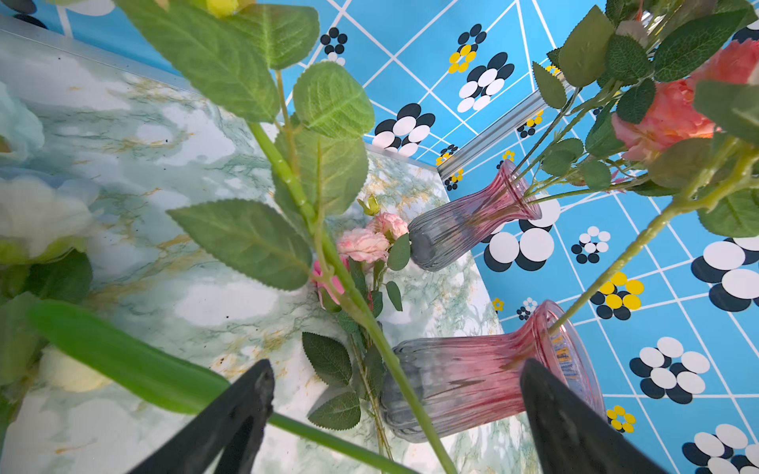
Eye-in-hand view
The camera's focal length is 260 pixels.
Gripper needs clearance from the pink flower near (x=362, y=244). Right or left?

right

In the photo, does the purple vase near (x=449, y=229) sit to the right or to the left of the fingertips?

right

